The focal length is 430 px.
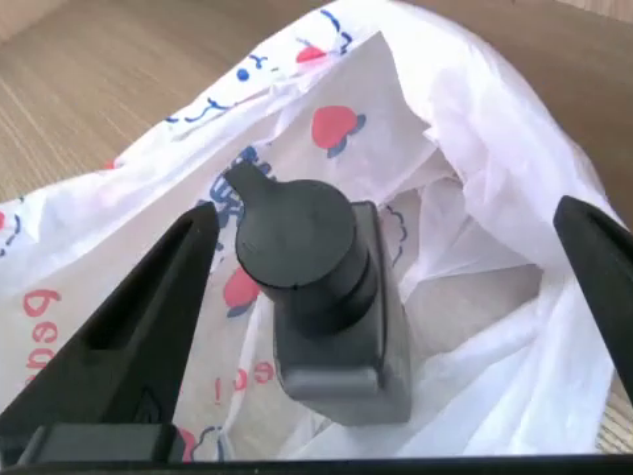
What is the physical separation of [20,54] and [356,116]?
0.445 metres

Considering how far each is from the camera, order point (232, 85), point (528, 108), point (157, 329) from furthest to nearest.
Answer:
point (232, 85)
point (528, 108)
point (157, 329)

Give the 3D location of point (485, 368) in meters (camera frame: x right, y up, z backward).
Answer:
(0.076, -0.058, -0.187)

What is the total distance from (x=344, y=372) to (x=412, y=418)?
0.291 ft

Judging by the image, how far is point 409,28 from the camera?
0.173 meters

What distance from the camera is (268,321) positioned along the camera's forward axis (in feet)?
0.778

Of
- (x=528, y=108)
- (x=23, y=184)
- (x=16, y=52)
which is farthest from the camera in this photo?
(x=16, y=52)

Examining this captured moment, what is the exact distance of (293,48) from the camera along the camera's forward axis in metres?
0.188

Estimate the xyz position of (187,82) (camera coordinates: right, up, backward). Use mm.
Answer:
(-110, 134, -383)

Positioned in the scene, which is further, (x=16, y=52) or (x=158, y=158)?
(x=16, y=52)

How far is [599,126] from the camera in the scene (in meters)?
0.257

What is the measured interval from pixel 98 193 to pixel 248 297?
9.0 cm

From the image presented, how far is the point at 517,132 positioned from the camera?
15.8cm

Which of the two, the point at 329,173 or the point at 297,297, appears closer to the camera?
the point at 297,297

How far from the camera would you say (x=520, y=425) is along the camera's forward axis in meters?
0.158

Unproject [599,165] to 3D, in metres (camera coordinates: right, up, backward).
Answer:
(0.167, 0.043, -0.243)

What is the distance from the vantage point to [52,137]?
15.28 inches

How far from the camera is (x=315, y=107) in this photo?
209 mm

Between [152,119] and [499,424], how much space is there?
0.336 meters

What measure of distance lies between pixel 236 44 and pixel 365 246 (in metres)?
0.343

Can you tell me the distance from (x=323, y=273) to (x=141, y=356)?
0.040 meters

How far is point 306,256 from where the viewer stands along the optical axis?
10.1 centimetres

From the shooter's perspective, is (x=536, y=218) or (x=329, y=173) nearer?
(x=536, y=218)
